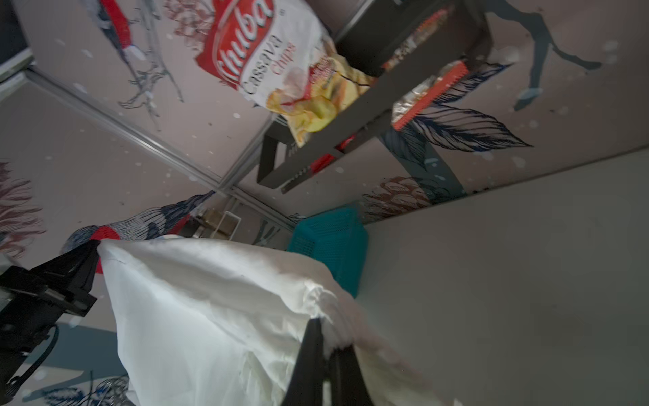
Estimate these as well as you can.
I'm checking: the surface at (208, 219) further than 0.4 metres from the camera? True or false?
true

Depth to the surface at (85, 284), please.
about 0.355 metres

From where the camera sits, does the surface at (466, 191) lie nearer than the surface at (516, 62)? True or false?
false

Tell me how far into the scene the surface at (181, 88) sits, measured from the camera.
about 0.543 metres

